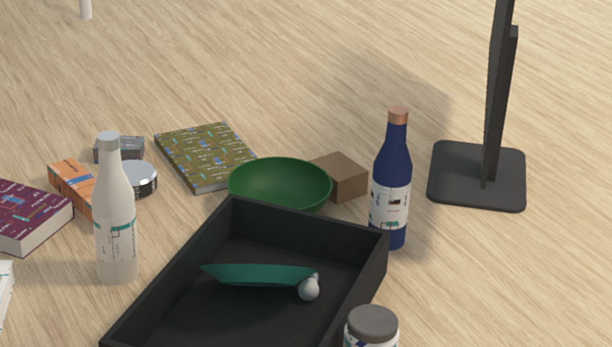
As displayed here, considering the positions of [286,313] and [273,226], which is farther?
[273,226]

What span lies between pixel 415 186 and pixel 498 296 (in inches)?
12.54

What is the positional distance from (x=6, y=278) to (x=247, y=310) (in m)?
0.340

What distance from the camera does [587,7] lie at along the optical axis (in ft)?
8.090

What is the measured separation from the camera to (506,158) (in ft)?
5.678

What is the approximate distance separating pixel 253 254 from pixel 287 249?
0.054 meters

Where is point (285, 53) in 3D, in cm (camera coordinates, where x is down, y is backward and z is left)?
(-27.0, -213.3, 4.6)

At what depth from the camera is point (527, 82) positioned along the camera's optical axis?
2046 millimetres

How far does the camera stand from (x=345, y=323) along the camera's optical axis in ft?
4.064

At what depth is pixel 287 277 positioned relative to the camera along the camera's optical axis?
1284mm

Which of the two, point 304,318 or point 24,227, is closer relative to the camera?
point 304,318

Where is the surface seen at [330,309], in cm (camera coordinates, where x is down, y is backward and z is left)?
(19.3, -134.5, -3.5)

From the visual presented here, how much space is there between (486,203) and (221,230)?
0.458 meters

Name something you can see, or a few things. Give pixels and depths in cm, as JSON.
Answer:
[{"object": "bottle", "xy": [392, 180], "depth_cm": 141.6}, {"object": "book", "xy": [203, 155], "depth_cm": 168.4}]

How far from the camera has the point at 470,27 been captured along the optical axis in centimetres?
231.0

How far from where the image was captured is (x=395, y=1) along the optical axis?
2.447 meters

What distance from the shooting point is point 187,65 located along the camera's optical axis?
6.741ft

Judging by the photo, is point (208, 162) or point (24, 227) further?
point (208, 162)
